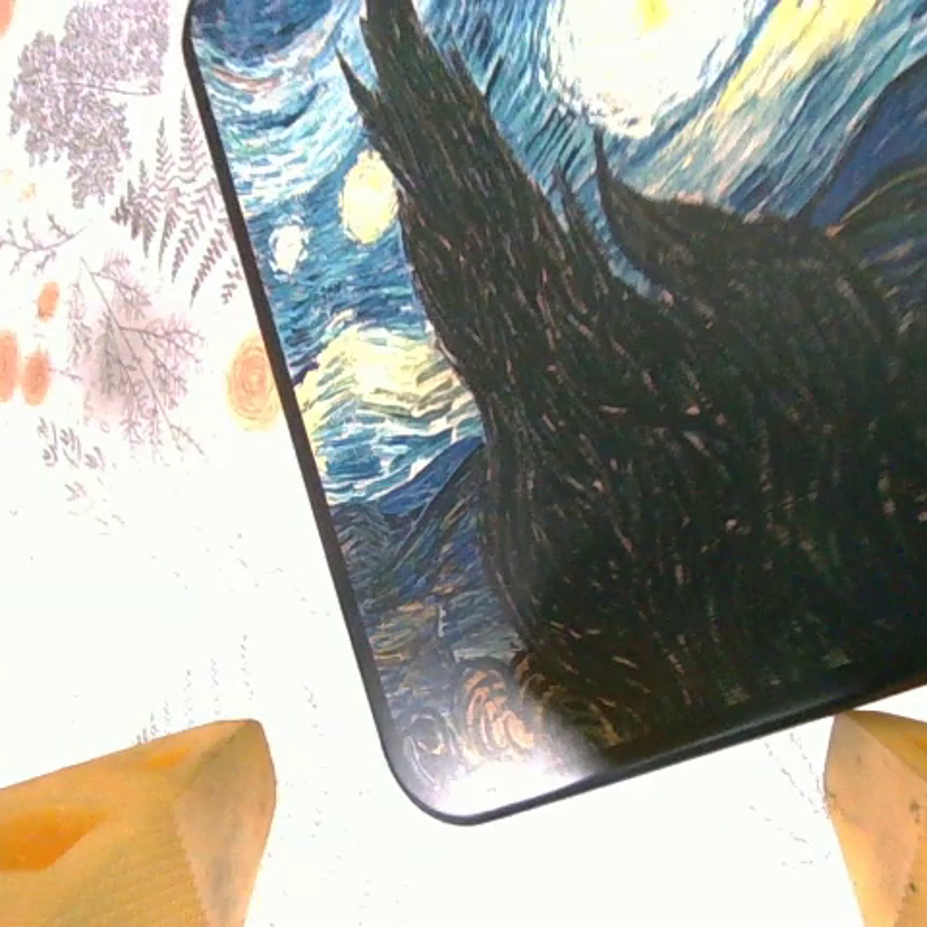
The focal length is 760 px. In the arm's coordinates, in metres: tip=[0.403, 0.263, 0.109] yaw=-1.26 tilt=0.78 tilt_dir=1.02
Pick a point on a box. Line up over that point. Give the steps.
Box: at (729, 387)
Spot straight below the gripper: (579, 738)
Gap right in the image ≈ 0.023 m
Gap up in the image ≈ 0.044 m
Image right, in the arm's axes = (cos(yaw), sin(yaw)) = (cos(-1.26), sin(-1.26)) = (0.306, -0.952)
Image up, in the arm's axes = (-sin(yaw), cos(yaw)) = (0.952, 0.306)
Move = gap right × image right + gap up × image up = 0.023 × (0.306, -0.952) + 0.044 × (0.952, 0.306) = (0.049, -0.008) m
New position = tip + move = (0.403, 0.263) + (0.049, -0.008) = (0.452, 0.255) m
Distance to move = √(0.049² + (-0.008)²) = 0.050 m
Lined up to begin with (within 0.02 m)? 0.050 ≥ 0.02, so no
